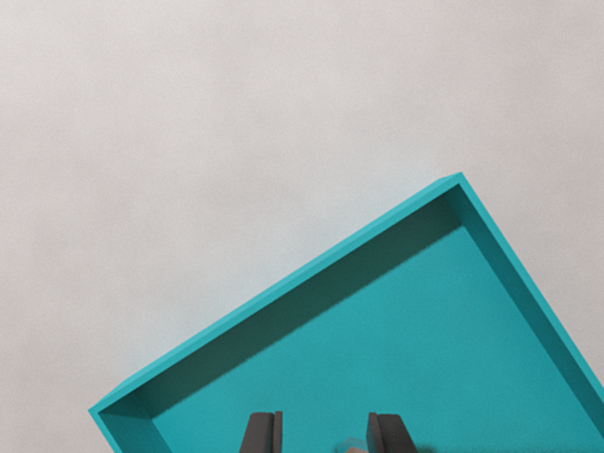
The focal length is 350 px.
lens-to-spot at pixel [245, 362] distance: 146 mm
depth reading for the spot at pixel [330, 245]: 144 mm
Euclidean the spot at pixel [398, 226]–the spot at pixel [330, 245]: 28 mm
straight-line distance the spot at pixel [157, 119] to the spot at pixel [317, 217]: 80 mm
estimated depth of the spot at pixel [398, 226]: 139 mm
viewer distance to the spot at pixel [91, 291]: 153 mm
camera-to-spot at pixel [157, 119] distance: 148 mm
